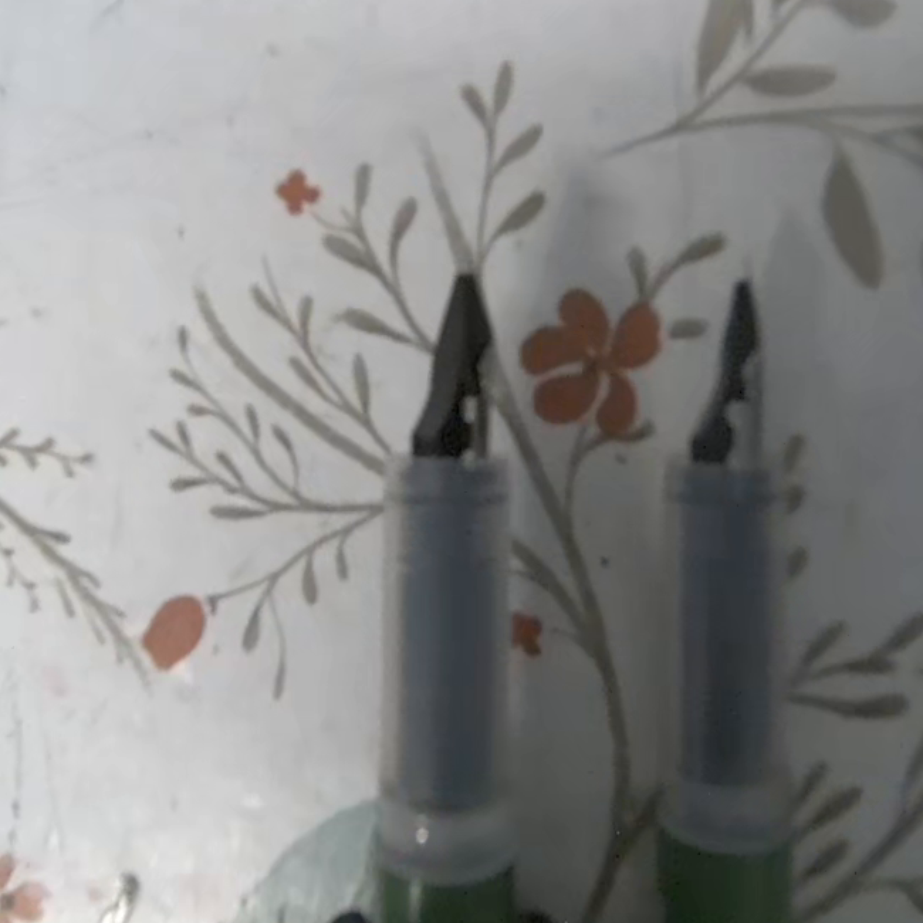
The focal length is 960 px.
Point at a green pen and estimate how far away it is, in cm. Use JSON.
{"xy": [729, 776], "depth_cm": 8.2}
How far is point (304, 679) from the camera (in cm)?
10.0
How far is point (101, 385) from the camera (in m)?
0.102
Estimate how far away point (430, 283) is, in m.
0.094
